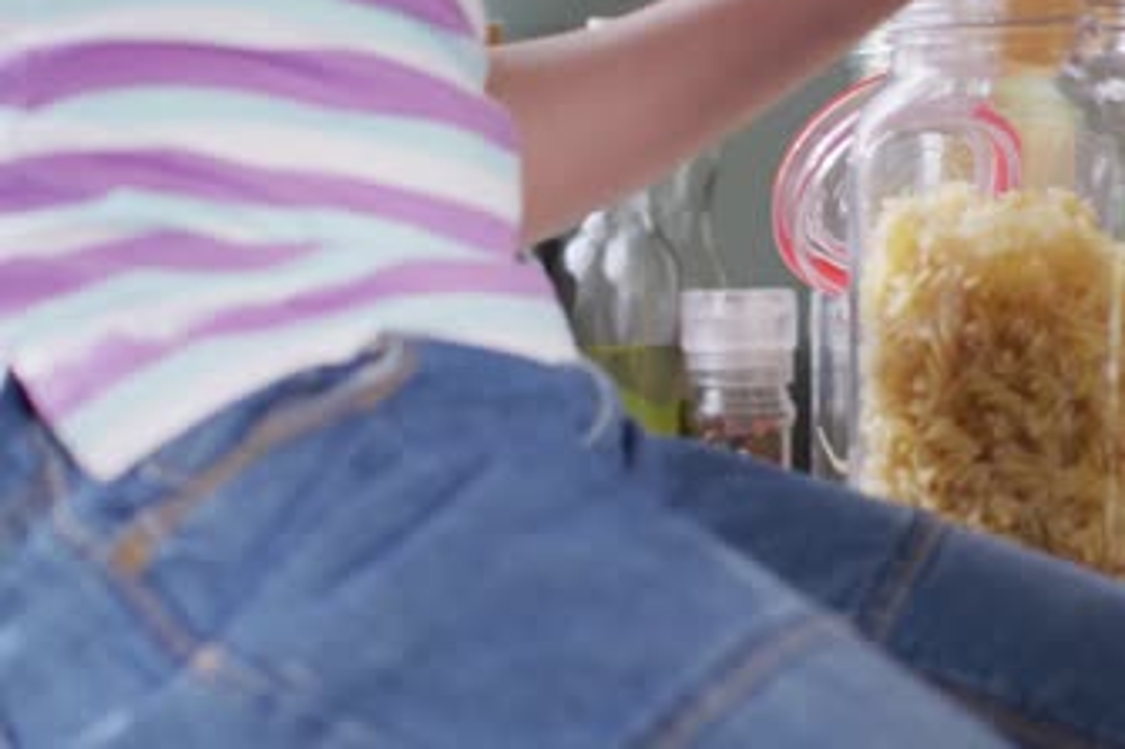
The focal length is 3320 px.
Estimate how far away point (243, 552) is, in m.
0.992
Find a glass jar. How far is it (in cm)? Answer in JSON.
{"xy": [1036, 280], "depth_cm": 126.8}
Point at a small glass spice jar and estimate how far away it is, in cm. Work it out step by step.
Position in the image: (740, 371)
Edges: (730, 290), (757, 458)
Size in the image = sqrt((757 - 730)^2 + (458 - 290)^2) = 170 px
Real size ≈ 9.0 cm
Depth = focal length * real size / size in the image = 3320 * 9.0 / 170 = 175.8 cm
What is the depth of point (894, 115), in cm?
136.7
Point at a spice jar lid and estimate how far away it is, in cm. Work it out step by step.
Position in the image: (740, 327)
Edges: (683, 327), (794, 330)
Size in the image = sqrt((794 - 683)^2 + (330 - 327)^2) = 111 px
Real size ≈ 5.9 cm
Depth = focal length * real size / size in the image = 3320 * 5.9 / 111 = 176.5 cm
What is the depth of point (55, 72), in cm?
104.2
